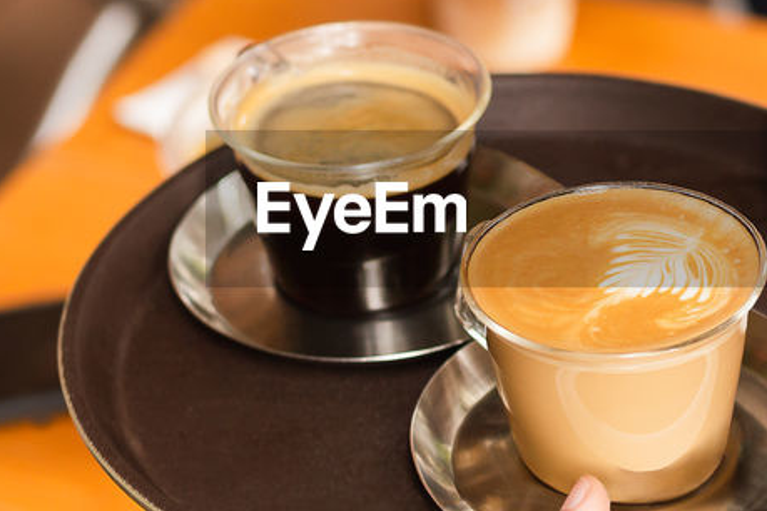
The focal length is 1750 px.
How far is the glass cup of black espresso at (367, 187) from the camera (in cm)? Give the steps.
Edge pixels: (350, 21), (348, 316)
Physical size ≈ 10.4 cm
Size in pixels = sqrt((350 - 348)^2 + (316 - 21)^2) = 295 px
Distance = focal length * physical size / size in pixels = 1750 * 10.4 / 295 = 61.7 cm
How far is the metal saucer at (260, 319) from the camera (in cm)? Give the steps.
Edge pixels: (175, 230), (557, 188)
Physical size ≈ 14.2 cm
Size in pixels = sqrt((557 - 175)^2 + (230 - 188)^2) = 384 px
Distance = focal length * physical size / size in pixels = 1750 * 14.2 / 384 = 64.7 cm
